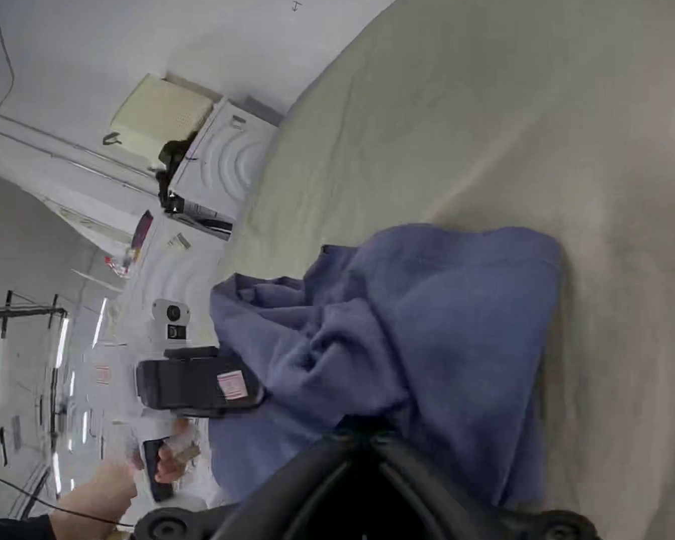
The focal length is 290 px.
front-most of pixel (430, 52), pixel (264, 88): pixel (430, 52)
front-most of pixel (126, 356), pixel (290, 211): pixel (126, 356)
front-most of pixel (390, 106), pixel (279, 267): pixel (390, 106)
pixel (218, 186) range from camera (millimeters): 1192
point-to-point distance pixel (430, 52)–pixel (126, 356) (millimeters): 384
